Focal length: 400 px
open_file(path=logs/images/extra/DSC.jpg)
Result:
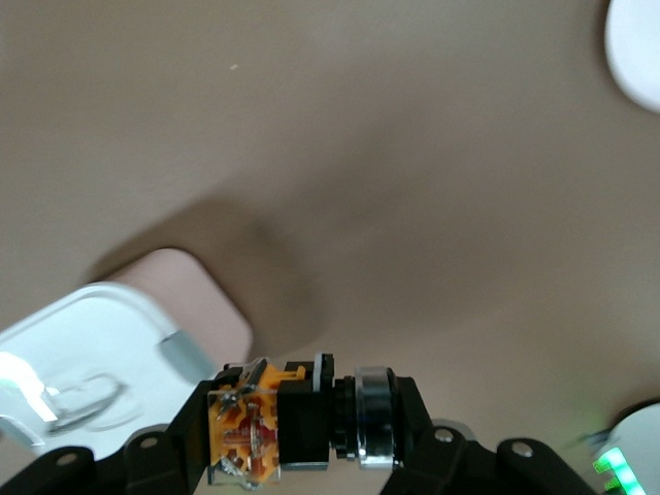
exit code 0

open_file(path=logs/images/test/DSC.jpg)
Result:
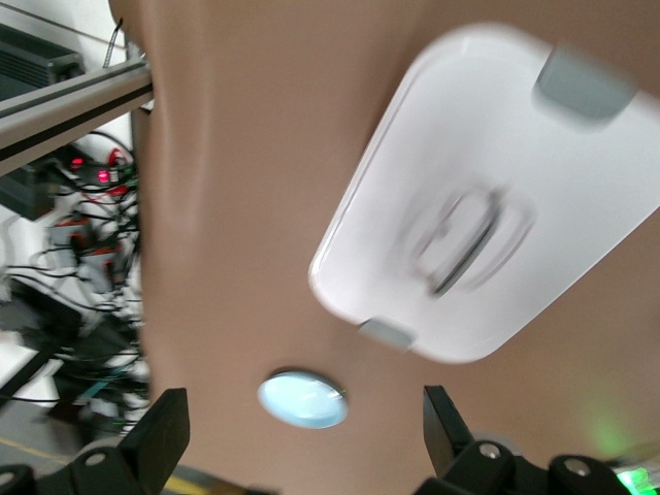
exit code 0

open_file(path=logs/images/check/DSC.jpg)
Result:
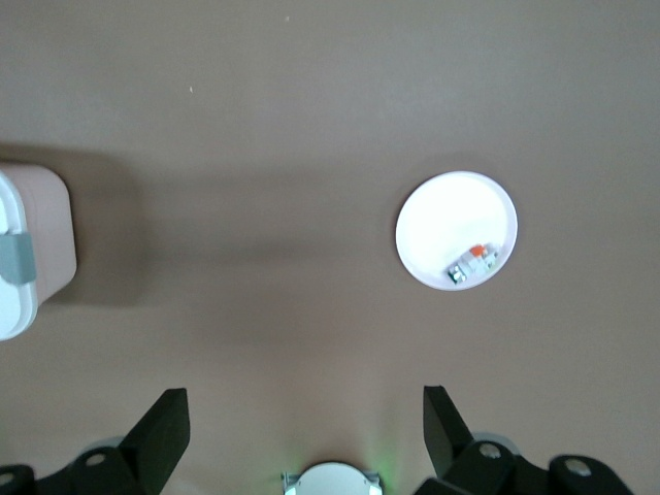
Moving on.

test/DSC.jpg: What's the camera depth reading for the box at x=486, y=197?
0.353 m

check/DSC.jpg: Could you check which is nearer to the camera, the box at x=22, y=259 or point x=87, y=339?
the box at x=22, y=259

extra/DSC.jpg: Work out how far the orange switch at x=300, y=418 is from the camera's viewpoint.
0.134 m

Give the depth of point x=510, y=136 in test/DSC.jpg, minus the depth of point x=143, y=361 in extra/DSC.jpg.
-0.108 m

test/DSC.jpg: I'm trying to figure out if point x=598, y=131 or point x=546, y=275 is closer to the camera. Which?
point x=598, y=131

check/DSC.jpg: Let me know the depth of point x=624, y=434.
0.731 m

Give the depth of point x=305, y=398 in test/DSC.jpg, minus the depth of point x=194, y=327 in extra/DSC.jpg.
0.411 m

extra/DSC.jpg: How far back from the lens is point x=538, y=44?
0.373 m

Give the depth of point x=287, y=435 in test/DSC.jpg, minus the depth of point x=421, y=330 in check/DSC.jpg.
0.309 m

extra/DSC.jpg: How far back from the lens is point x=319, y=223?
0.491 m

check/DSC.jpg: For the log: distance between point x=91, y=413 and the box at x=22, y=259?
0.392 m

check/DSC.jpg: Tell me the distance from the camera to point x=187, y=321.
0.675 m

